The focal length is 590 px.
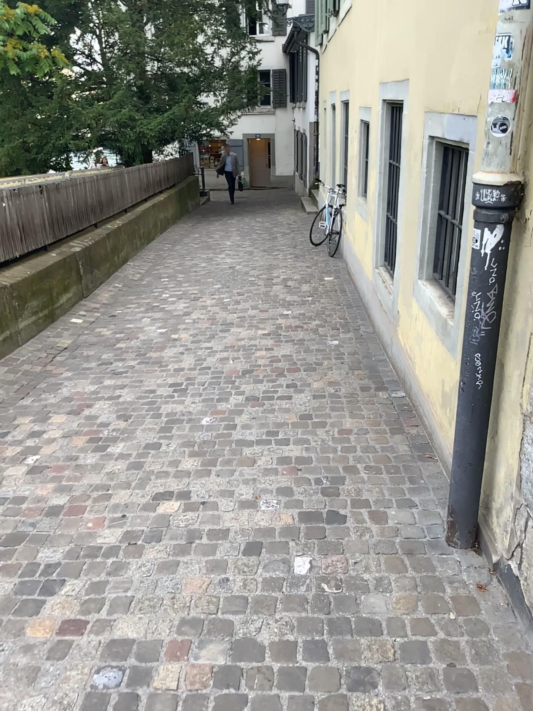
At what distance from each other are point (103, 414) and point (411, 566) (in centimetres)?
218

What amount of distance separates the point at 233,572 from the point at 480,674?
90 cm

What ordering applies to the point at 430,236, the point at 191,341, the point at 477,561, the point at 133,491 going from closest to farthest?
the point at 477,561 < the point at 133,491 < the point at 430,236 < the point at 191,341

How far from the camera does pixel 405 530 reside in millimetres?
2393

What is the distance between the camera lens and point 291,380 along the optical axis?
404 centimetres

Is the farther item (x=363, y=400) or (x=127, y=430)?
(x=363, y=400)

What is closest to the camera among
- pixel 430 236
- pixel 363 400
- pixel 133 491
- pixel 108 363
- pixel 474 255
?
pixel 474 255

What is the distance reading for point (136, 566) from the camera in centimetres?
229

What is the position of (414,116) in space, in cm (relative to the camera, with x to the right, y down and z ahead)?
(86, -134, 345)

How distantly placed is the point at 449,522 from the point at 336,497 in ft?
1.69

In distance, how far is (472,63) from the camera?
7.97 ft

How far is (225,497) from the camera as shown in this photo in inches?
107

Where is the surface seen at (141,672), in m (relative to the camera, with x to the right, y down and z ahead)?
(-0.38, 0.99, 1.81)

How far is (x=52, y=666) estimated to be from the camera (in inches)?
72.9

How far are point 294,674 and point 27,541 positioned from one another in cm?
130

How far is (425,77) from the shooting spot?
3.06 meters

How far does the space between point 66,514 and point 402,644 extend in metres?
1.55

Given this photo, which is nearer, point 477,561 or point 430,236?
point 477,561

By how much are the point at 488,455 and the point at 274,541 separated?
2.94 ft

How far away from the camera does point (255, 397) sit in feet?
12.5

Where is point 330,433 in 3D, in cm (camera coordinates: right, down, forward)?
(36, 47, 326)

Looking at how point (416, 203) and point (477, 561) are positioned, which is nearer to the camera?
point (477, 561)

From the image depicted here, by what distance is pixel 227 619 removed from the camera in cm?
200
